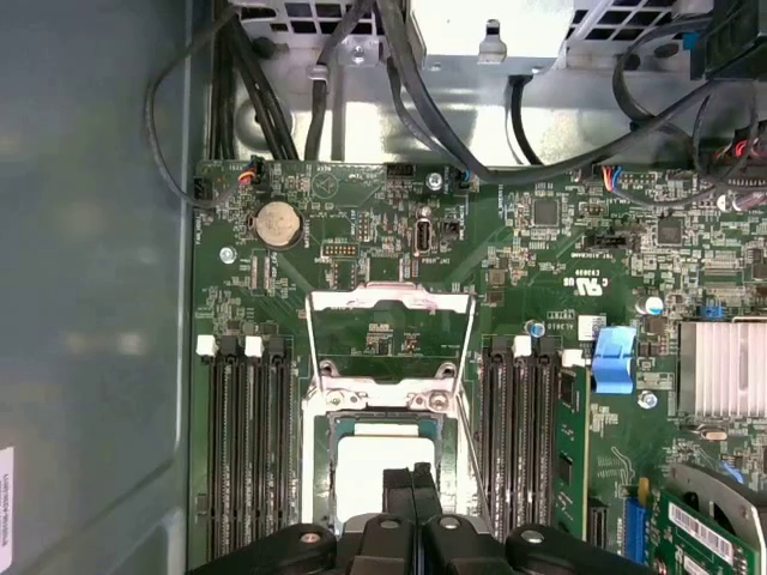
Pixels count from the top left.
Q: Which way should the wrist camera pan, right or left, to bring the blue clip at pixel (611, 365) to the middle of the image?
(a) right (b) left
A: a
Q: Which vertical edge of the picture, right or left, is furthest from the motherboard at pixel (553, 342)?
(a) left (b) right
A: a
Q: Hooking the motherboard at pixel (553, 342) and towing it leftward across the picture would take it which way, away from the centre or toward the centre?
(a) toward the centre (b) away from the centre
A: a
